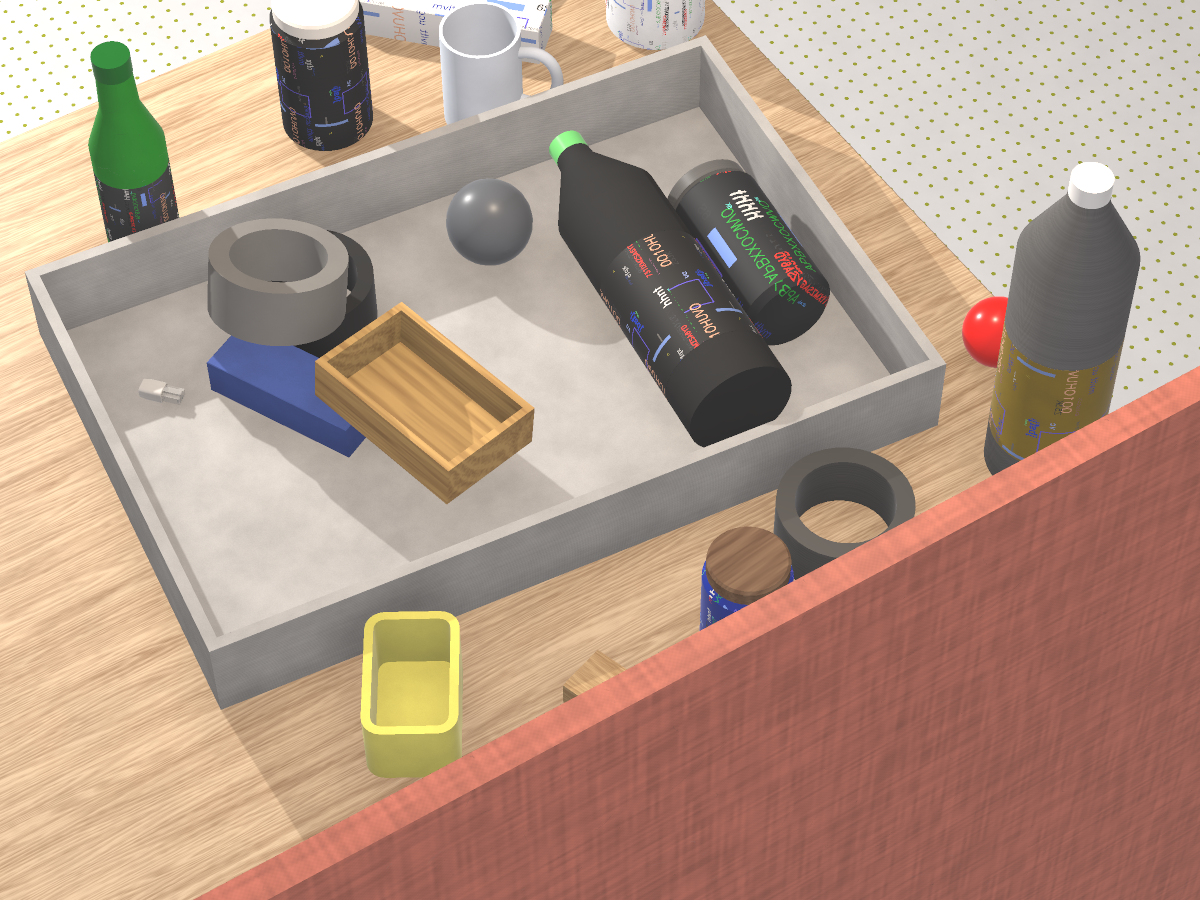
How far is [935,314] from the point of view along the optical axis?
2.320 meters

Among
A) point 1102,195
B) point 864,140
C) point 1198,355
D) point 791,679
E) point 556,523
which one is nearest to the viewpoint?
point 791,679

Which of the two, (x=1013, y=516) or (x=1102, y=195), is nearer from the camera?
(x=1013, y=516)

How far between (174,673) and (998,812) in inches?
24.32

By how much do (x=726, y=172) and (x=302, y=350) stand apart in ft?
1.210

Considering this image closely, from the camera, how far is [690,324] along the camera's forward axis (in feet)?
7.190

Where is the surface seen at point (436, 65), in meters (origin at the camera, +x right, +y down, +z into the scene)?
(-0.142, -0.334, 2.499)

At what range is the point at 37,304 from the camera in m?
2.251

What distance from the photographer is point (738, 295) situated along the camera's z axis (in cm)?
225.4

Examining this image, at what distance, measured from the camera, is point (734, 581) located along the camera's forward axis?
1.973 m

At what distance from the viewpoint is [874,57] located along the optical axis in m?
3.553

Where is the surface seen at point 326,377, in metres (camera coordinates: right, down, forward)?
(-0.208, -0.055, 2.188)

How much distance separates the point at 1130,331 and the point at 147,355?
4.525 feet

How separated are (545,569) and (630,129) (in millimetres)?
472

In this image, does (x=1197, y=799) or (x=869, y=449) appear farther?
(x=869, y=449)

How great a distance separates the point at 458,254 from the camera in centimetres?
235.9

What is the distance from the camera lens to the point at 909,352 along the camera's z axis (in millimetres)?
2225

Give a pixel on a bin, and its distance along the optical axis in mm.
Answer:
[411,693], 2094 mm
